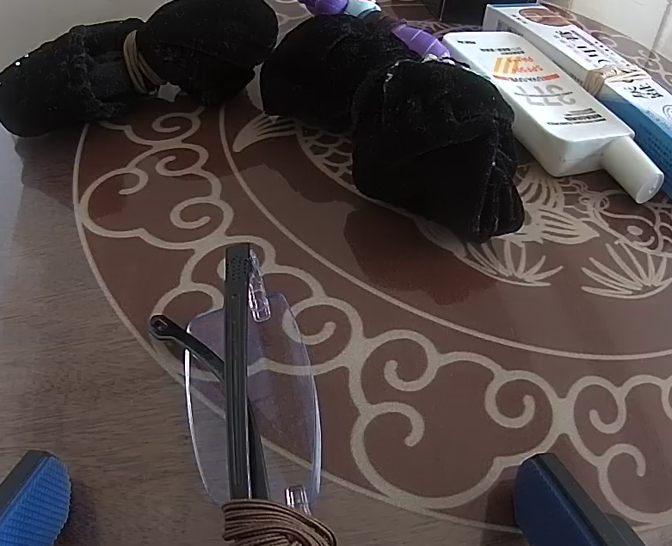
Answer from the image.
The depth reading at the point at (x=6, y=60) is 22.3cm.
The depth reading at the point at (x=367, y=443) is 11.3cm.
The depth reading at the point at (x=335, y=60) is 16.0cm.
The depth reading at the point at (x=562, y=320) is 13.9cm.
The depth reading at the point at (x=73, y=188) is 15.9cm.
